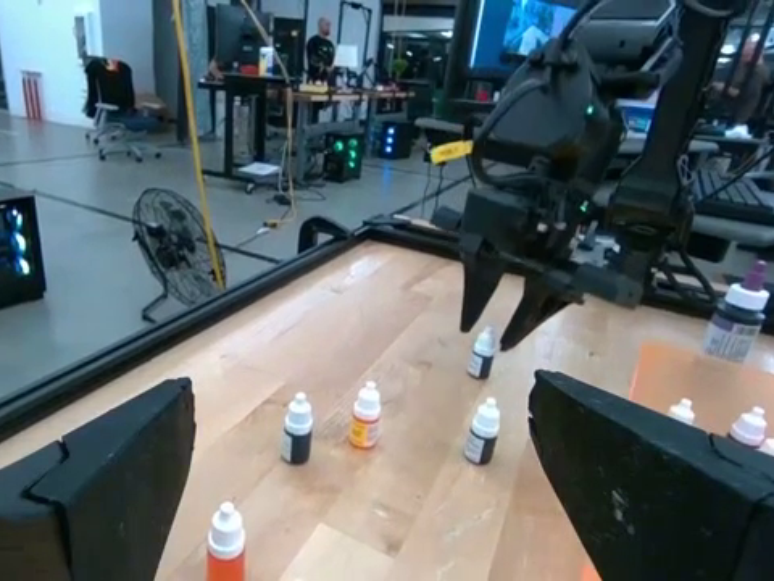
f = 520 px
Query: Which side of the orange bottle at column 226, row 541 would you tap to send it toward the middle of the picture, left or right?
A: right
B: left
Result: B
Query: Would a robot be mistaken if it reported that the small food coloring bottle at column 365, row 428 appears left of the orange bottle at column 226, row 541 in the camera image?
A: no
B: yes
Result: B
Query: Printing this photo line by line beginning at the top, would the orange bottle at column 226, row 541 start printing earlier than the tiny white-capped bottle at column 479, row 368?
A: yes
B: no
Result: B
